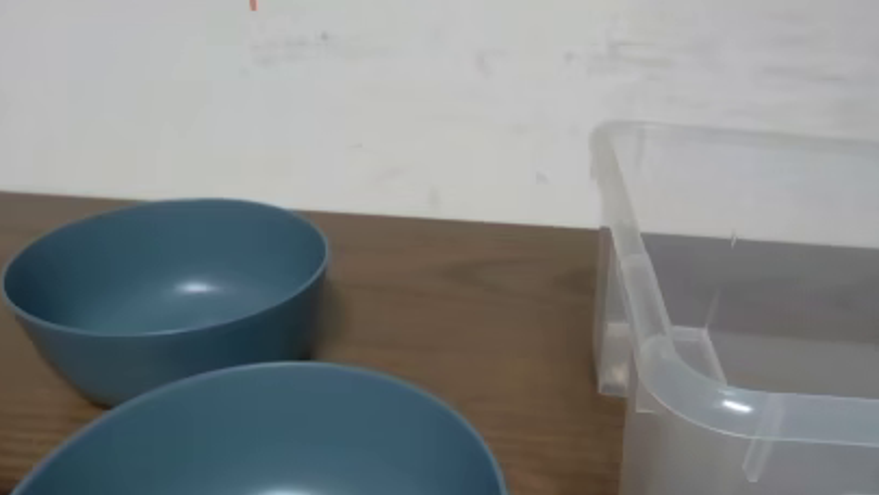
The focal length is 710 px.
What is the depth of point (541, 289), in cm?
52.0
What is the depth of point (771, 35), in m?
0.524
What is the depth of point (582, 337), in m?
0.467
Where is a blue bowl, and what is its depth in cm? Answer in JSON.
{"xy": [163, 292], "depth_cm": 46.2}
